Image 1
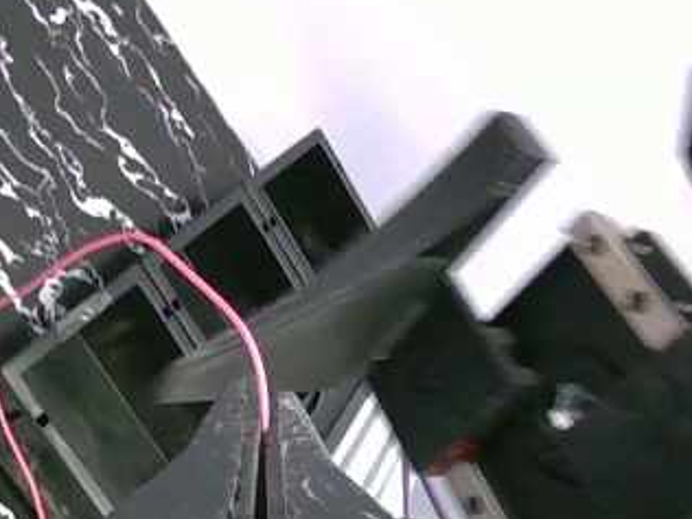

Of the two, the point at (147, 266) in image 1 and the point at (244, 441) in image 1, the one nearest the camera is the point at (244, 441) in image 1.
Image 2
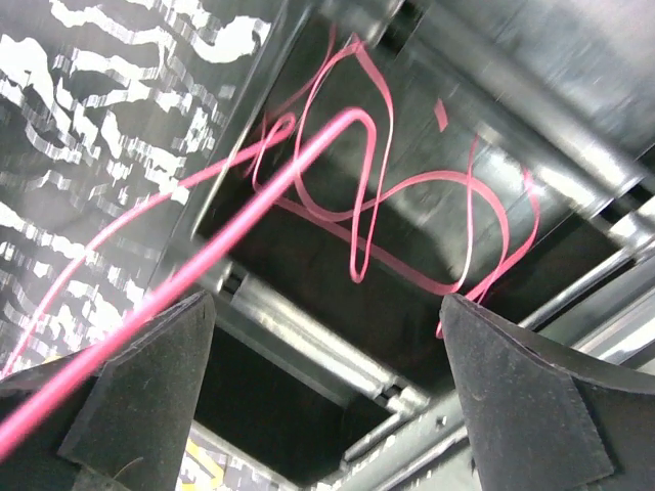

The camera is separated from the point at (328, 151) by 22.1 centimeters.
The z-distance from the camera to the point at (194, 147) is 24.1 centimeters.
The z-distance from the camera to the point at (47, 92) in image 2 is 24.7 centimeters.
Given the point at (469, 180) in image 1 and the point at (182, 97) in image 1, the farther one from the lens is the point at (182, 97) in image 1.
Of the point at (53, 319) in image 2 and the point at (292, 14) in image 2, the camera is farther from the point at (53, 319) in image 2.
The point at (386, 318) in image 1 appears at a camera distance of 26.0 centimeters.
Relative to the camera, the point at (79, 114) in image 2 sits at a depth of 24.9 centimeters.
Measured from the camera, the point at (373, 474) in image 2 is 35.8 centimeters away.
